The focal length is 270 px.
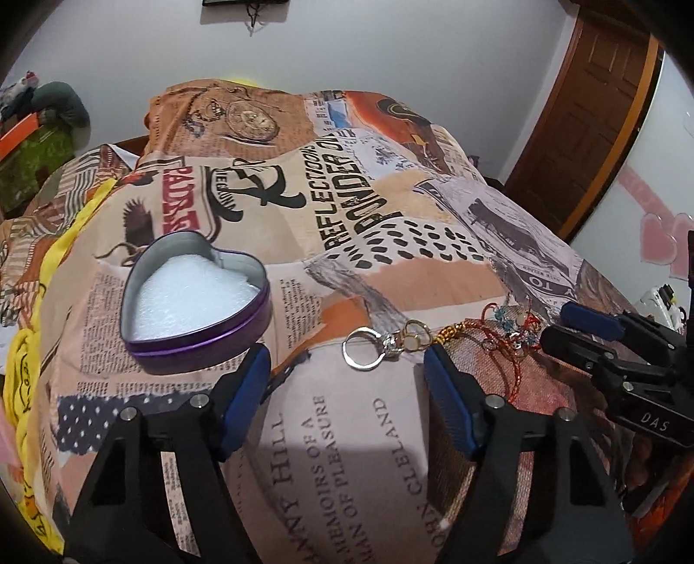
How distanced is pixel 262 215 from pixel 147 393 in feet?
0.58

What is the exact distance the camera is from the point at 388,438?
97mm

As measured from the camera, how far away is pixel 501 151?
1.72 meters

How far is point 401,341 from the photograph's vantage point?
13.9 cm

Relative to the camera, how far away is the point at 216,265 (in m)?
0.17

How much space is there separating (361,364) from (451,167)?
563 millimetres

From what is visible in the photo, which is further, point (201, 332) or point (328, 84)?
point (328, 84)

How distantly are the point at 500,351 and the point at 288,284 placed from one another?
15.5cm

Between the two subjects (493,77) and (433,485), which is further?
(493,77)

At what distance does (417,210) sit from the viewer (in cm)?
22.5

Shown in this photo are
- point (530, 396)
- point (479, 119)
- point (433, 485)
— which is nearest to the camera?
point (433, 485)

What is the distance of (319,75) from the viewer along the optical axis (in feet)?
3.53

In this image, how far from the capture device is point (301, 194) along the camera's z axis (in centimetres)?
26.1

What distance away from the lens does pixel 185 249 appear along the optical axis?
0.17 metres

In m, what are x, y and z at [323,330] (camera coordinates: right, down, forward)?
(-0.013, 0.026, 0.136)

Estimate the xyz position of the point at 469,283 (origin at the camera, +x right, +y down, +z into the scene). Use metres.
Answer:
(0.088, 0.003, 0.180)

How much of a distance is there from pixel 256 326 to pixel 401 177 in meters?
0.23

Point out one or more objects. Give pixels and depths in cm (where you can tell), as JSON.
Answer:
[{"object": "silver ring", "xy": [362, 354]}, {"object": "open purple heart-shaped tin", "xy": [204, 347], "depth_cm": 12.8}]
